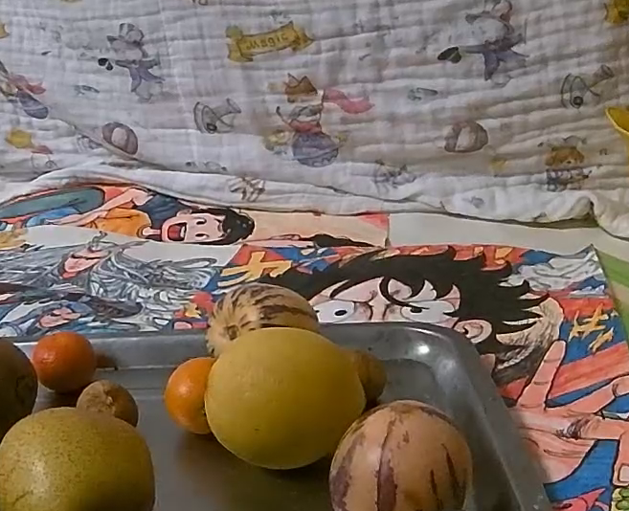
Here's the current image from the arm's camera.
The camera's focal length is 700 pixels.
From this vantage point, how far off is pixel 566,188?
58.2 centimetres
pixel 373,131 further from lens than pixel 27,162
No
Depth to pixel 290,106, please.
60.0 centimetres
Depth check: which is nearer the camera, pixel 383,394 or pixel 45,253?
Pixel 383,394
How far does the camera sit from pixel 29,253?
54.6 centimetres
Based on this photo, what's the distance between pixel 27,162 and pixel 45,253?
19.7 centimetres
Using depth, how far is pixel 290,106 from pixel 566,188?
24.2 centimetres
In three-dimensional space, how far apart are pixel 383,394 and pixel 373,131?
30.8 centimetres
